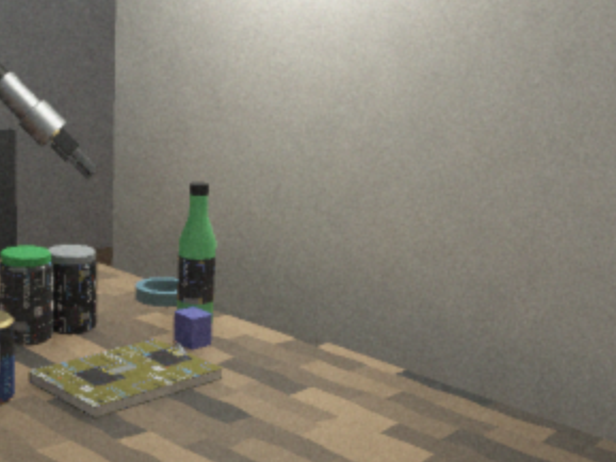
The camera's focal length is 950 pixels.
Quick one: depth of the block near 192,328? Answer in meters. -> I'd say 1.42 meters.
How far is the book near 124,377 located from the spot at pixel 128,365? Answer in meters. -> My estimate is 0.05 meters.
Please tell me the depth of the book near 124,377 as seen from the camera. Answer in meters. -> Somewhere near 1.25 meters.
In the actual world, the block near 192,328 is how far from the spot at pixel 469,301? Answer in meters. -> Around 0.43 meters.
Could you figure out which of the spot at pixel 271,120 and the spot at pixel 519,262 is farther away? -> Probably the spot at pixel 271,120.
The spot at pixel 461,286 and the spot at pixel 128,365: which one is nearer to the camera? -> The spot at pixel 128,365 sits closer.
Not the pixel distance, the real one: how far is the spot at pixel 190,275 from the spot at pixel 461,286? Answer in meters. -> Roughly 0.42 meters.
